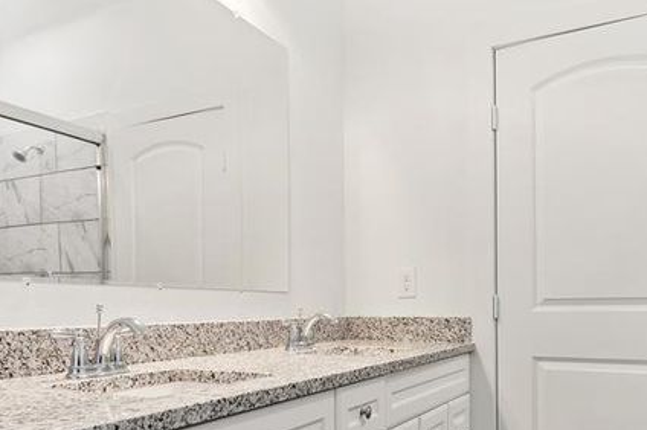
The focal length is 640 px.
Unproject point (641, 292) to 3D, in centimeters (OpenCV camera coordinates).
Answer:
(104, 26, 214)

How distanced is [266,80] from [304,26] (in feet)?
1.25

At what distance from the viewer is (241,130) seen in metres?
2.14

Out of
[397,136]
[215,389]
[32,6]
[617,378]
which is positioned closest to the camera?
[215,389]

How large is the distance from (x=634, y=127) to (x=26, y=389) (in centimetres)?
201

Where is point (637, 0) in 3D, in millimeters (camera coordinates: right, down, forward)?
(1021, -682, 2289)

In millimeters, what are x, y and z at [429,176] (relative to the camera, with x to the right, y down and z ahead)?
(402, -135, 2545)

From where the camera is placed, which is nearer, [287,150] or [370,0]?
[287,150]

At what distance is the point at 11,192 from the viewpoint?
1.32 m

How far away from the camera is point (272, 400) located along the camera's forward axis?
1098 mm

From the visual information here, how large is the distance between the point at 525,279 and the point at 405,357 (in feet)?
2.61

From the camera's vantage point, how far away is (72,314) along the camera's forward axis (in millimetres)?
1423

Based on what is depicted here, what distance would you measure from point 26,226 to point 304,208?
3.99 ft

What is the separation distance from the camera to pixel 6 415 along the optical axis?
812mm

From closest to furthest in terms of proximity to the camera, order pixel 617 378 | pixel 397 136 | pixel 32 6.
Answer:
1. pixel 32 6
2. pixel 617 378
3. pixel 397 136

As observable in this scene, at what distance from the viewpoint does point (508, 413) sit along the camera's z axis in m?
2.27

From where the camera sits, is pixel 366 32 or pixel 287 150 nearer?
pixel 287 150

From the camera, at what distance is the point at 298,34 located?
2505 mm

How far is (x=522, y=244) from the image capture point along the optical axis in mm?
2333

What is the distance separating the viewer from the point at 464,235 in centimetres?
244

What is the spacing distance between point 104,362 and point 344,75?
1805mm

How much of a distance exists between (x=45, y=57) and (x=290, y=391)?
91 centimetres
